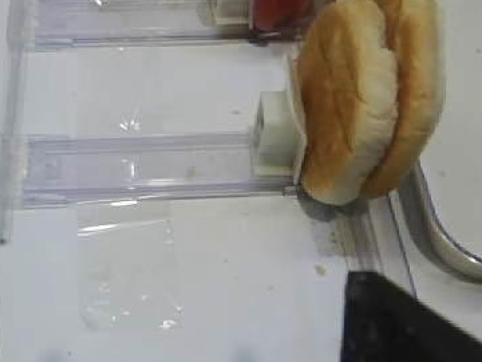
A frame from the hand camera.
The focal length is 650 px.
Suppose a light puff of air blows the bun halves slightly toward the camera's right. Do the bun halves and the white block at (273, 132) end up further apart or closer together?
=> further apart
Which side of the tray at (446, 244) do I nudge, right or left, so it ends up farther from the middle of the image?
=> left
Should the camera swing left or right to bring the bun halves toward the centre of the view?
=> right
Moving the tray at (446, 244) the greatest distance sideways to touch a side border, which border, right or left, would it touch?
=> left
